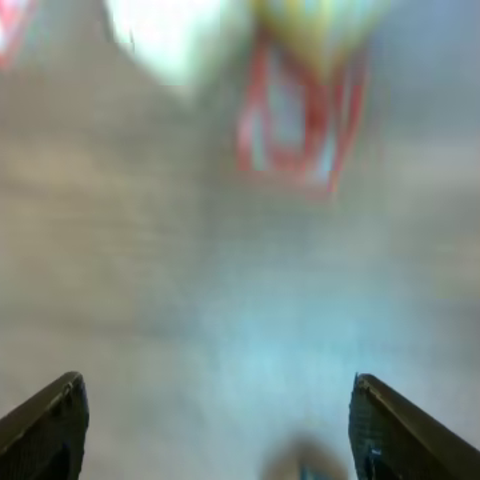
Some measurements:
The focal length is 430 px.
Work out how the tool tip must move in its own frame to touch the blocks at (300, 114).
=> Right 0.027 meters, up 0.050 meters, forward 0.071 meters.
